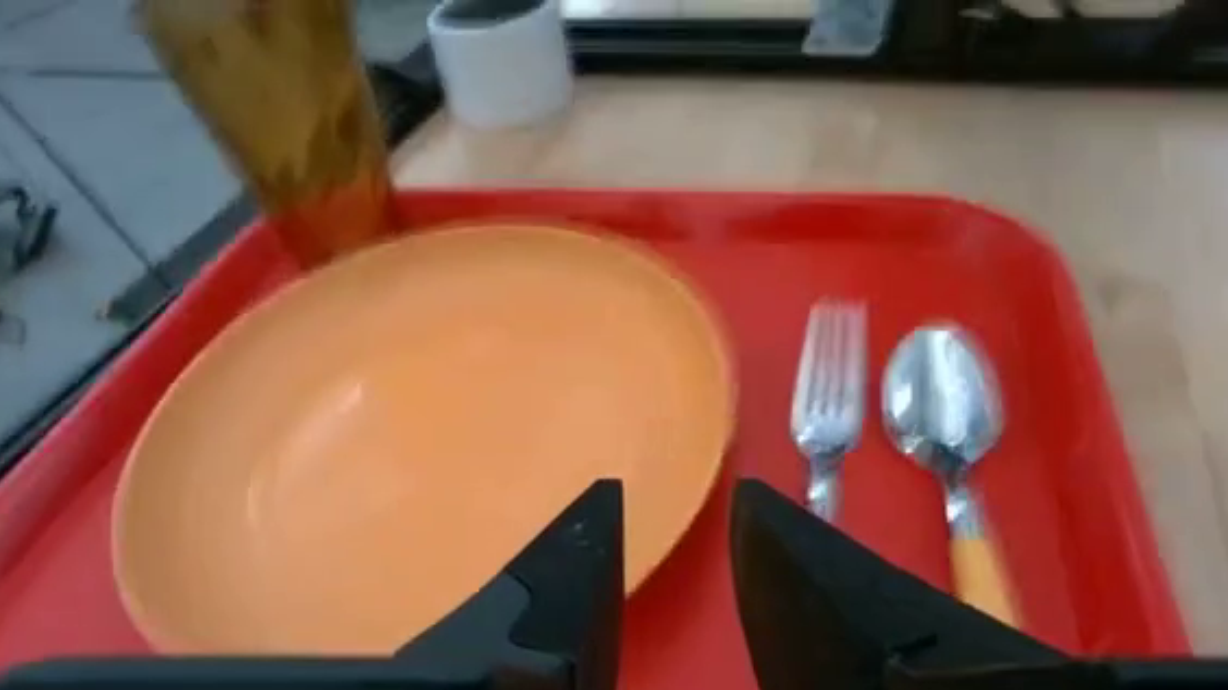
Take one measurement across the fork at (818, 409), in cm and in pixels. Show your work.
Actual span ≈ 3.0 cm
Edge pixels: (791, 408), (865, 412)
Span in the image = √((865 − 791)² + (412 − 408)²) = 74 px
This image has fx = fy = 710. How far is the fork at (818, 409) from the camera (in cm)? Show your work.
Distance = focal length × actual span / span in the image = 710 × 3.0 / 74 = 28.8 cm
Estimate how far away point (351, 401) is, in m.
0.347
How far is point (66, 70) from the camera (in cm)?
349.2
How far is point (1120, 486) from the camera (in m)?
0.236
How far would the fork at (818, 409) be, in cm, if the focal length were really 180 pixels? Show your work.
Distance = focal length × actual span / span in the image = 180 × 3.0 / 74 = 7.3 cm
